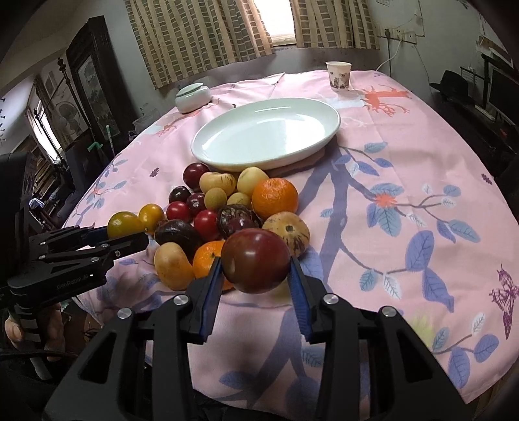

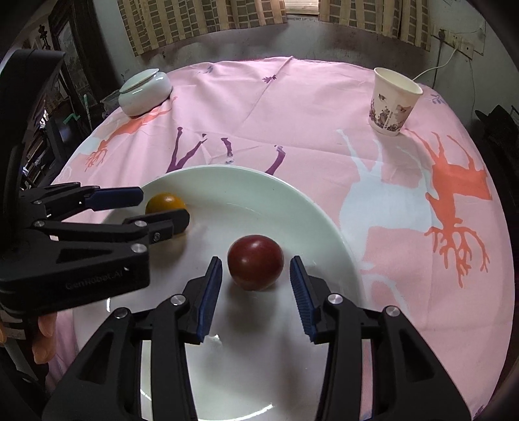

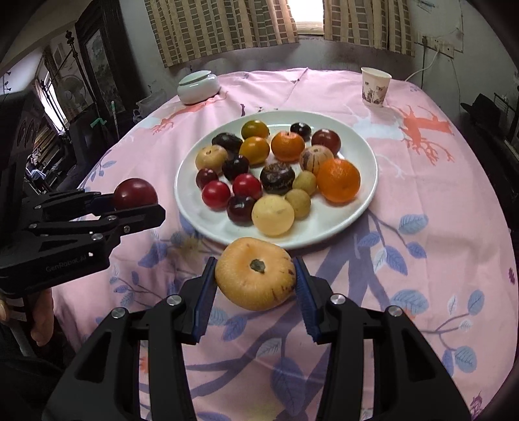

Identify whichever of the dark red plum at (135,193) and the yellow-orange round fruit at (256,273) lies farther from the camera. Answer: dark red plum
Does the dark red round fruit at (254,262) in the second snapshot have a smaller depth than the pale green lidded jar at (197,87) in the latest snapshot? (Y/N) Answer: Y.
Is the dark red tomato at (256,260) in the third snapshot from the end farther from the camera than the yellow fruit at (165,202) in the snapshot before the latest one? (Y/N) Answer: N.
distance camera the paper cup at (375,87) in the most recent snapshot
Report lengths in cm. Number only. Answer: 31.0
